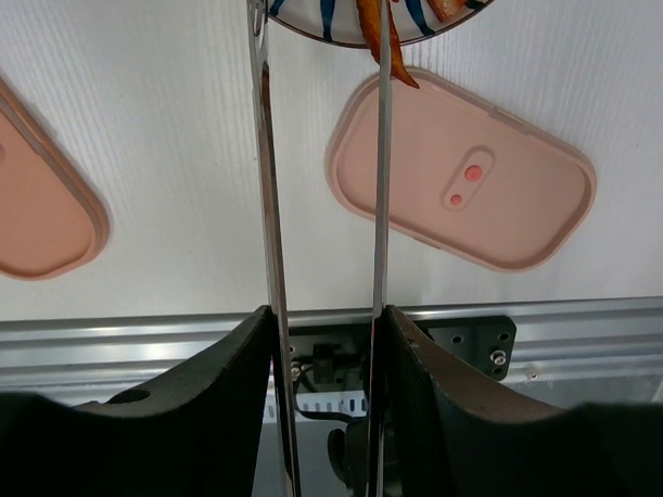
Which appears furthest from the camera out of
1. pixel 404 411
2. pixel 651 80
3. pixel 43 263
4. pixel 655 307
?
pixel 655 307

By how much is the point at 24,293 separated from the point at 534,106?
0.397m

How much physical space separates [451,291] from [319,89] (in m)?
0.187

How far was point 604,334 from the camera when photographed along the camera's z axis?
1.208ft

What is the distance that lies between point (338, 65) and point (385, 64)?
0.094ft

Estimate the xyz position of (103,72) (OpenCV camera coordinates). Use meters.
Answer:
(-0.135, -0.105, 0.252)

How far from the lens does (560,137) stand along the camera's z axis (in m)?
0.278

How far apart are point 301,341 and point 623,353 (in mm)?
294

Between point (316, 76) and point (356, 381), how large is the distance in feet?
0.831

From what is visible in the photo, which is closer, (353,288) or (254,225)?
(254,225)

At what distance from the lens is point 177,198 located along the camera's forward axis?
295mm

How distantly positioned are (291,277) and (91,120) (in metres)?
0.171

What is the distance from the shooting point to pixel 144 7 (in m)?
0.234

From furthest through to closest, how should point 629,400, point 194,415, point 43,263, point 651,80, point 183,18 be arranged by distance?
point 629,400
point 43,263
point 651,80
point 183,18
point 194,415

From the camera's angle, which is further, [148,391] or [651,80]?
[651,80]

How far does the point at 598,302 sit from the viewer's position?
35.2 cm

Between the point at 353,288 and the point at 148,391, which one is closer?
the point at 148,391

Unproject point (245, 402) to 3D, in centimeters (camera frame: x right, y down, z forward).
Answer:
(-1.9, 3.4, 9.3)

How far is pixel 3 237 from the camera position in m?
0.299

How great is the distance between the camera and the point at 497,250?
0.319m

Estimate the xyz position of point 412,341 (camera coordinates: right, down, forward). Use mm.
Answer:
(20, 23, 105)

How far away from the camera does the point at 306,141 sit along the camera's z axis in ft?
0.906

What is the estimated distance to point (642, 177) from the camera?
29.4cm
